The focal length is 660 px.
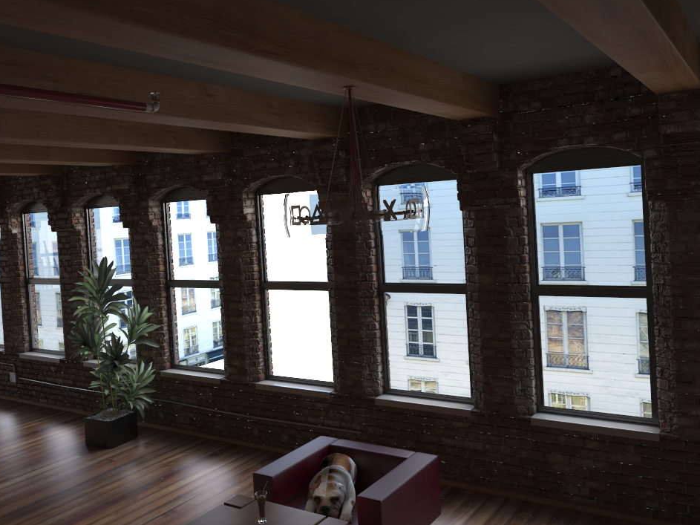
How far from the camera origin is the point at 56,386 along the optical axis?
899cm

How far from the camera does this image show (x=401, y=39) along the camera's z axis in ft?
12.0

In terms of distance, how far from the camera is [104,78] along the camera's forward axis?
383 centimetres

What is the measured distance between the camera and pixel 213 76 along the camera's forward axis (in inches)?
170

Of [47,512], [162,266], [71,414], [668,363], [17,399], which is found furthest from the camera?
[17,399]

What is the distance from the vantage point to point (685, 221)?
4.65 metres

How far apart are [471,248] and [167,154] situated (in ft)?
12.3

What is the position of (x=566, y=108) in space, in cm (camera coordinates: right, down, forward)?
(166, -117, 496)

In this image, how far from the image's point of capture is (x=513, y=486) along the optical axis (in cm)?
556

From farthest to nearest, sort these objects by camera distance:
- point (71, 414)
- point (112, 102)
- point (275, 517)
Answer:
point (71, 414) → point (275, 517) → point (112, 102)

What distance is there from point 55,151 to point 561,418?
217 inches

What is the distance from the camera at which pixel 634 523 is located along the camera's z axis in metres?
5.01

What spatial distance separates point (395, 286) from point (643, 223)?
87.3 inches

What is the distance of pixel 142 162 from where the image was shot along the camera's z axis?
7609mm

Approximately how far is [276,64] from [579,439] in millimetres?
3862

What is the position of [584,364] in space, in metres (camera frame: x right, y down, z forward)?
(1.87, 0.82, 5.31)

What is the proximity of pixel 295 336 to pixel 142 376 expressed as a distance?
6.66 ft

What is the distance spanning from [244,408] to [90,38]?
5.33 metres

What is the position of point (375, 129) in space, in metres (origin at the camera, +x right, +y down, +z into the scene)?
(0.23, -1.20, 5.88)

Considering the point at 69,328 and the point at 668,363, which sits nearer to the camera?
the point at 668,363

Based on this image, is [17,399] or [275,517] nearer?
[275,517]

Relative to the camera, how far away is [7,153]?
6334 millimetres

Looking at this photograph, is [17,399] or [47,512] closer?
[47,512]
